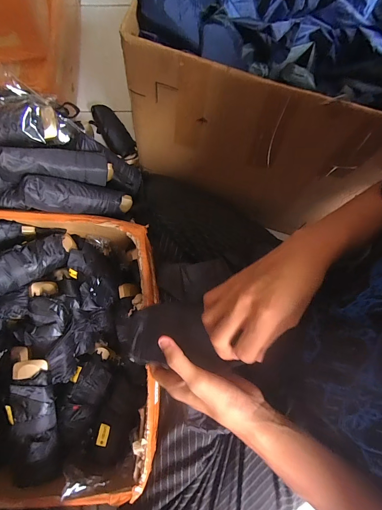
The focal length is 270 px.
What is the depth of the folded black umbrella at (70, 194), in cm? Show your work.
Endpoints: (22, 189), (131, 207)
True span ≈ 18.0 cm
Span in pixels = √((131 − 22)² + (207 − 189)²) = 110 px
Depth = focal length × true span / span in pixels = 270 × 18.0 / 110 = 44.2 cm
